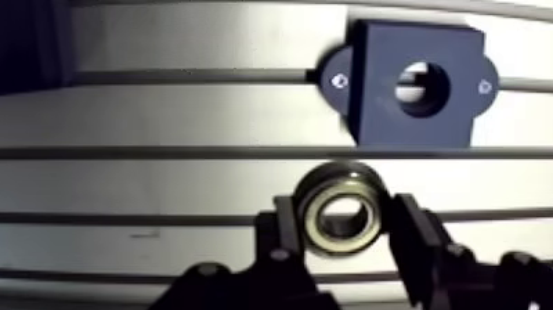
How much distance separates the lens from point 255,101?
0.325 meters

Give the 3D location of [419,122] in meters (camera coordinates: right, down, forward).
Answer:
(0.086, -0.020, 0.311)

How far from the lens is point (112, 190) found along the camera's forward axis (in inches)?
13.43

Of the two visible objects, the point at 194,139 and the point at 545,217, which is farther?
the point at 545,217

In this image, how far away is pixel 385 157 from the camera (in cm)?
34.8

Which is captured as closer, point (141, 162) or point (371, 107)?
point (371, 107)

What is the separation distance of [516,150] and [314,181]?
244mm

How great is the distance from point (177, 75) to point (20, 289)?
0.692 feet

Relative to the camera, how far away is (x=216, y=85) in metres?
0.319

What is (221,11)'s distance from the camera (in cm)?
30.2

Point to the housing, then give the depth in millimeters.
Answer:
(411, 85), 327 millimeters

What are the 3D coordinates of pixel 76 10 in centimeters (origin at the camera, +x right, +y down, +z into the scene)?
(-11.9, -8.7, 29.4)

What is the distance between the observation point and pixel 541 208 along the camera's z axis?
0.378m

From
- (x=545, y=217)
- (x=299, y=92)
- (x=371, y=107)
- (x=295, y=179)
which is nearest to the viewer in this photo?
(x=371, y=107)

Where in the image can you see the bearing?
(346, 205)

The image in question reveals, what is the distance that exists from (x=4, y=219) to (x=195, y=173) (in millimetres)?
148

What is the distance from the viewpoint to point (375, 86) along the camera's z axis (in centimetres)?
30.0

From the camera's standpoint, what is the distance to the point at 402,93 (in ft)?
1.072

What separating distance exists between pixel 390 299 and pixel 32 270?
0.276 meters
